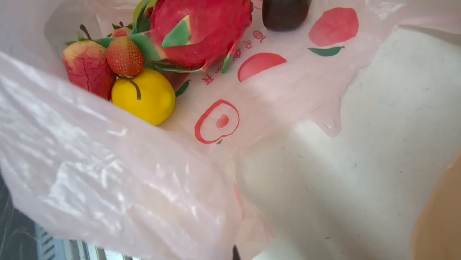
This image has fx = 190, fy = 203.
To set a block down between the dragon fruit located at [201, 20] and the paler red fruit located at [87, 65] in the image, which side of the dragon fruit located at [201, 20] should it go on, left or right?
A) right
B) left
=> B
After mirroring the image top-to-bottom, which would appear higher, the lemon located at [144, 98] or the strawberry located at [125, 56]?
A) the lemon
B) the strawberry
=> A
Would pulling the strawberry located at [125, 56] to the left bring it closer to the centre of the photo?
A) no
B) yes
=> A
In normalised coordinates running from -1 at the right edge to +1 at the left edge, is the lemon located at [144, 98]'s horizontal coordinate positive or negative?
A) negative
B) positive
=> B
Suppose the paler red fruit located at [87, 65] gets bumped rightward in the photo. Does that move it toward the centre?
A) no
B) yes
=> B
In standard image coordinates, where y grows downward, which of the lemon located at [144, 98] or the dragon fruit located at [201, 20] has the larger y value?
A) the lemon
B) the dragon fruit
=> A
